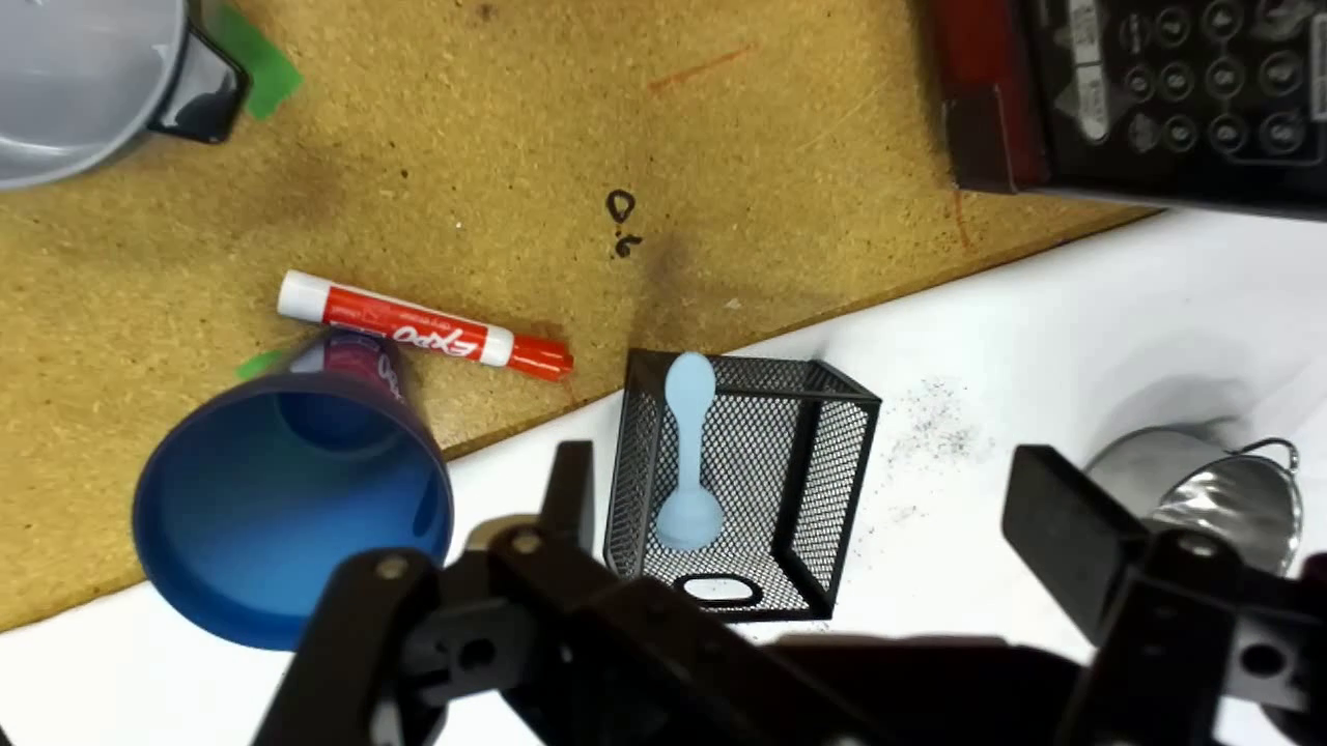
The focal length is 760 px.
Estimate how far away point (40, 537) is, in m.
0.306
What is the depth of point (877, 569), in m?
0.436
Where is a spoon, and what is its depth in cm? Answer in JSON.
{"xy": [693, 397], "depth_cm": 28.1}
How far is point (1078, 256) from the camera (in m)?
0.407
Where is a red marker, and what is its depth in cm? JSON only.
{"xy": [319, 302], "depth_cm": 29.3}
